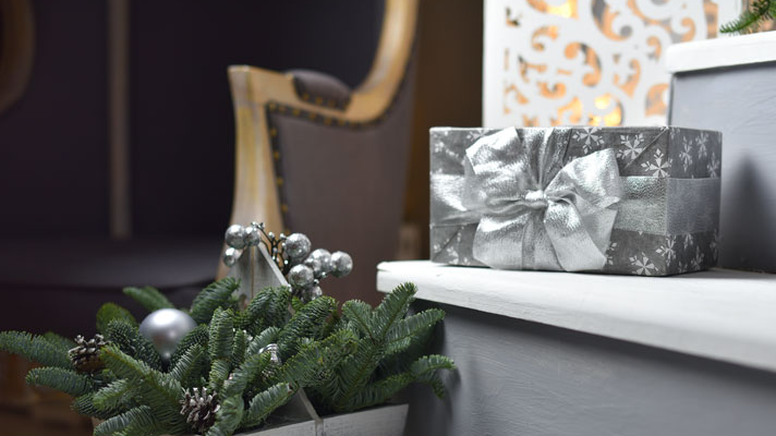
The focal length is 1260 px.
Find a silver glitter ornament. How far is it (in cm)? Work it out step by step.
Pixel: (166, 329)
Edges: (147, 339), (190, 315)
Apparent size = sqrt((190 - 147)^2 + (339 - 315)^2) = 49 px
True size ≈ 4.6 cm
Distance = focal length * true size / apparent size = 1260 * 4.6 / 49 = 118.3 cm
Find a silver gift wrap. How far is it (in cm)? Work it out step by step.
Pixel: (576, 198)
Edges: (432, 196), (719, 201)
Apparent size = sqrt((719 - 432)^2 + (201 - 196)^2) = 287 px
True size ≈ 26.7 cm
Distance = focal length * true size / apparent size = 1260 * 26.7 / 287 = 117.2 cm
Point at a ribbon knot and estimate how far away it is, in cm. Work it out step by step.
Pixel: (540, 202)
Edges: (464, 169), (610, 232)
Apparent size = sqrt((610 - 464)^2 + (232 - 169)^2) = 159 px
True size ≈ 14.9 cm
Distance = focal length * true size / apparent size = 1260 * 14.9 / 159 = 118.1 cm
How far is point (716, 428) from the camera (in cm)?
94.5
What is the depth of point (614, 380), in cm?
101.5
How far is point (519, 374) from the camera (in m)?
1.099
